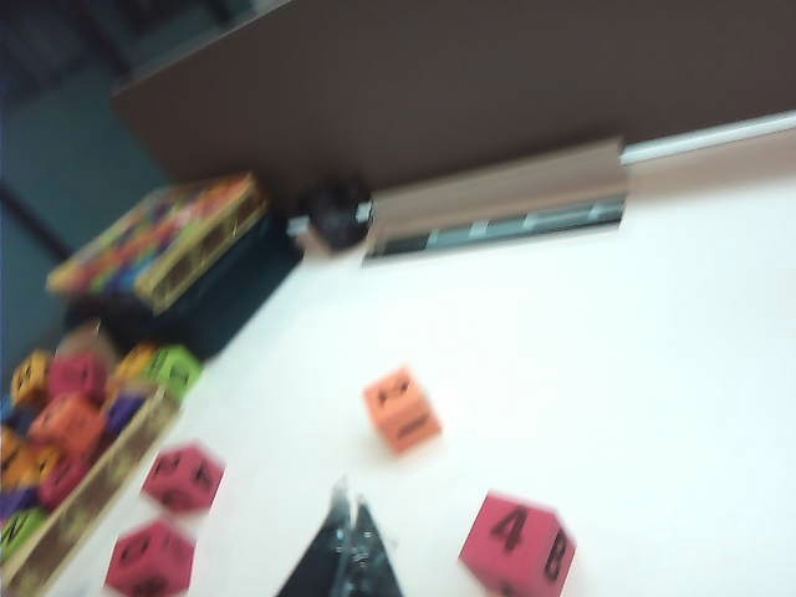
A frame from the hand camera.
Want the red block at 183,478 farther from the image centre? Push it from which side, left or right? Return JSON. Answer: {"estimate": "right"}
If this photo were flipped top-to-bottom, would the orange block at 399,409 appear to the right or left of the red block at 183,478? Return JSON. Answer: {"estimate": "right"}
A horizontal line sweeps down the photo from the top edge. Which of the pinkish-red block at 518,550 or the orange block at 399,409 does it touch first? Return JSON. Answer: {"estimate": "the orange block"}
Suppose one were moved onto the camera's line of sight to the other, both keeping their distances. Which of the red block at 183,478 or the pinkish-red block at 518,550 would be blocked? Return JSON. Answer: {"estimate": "the red block"}
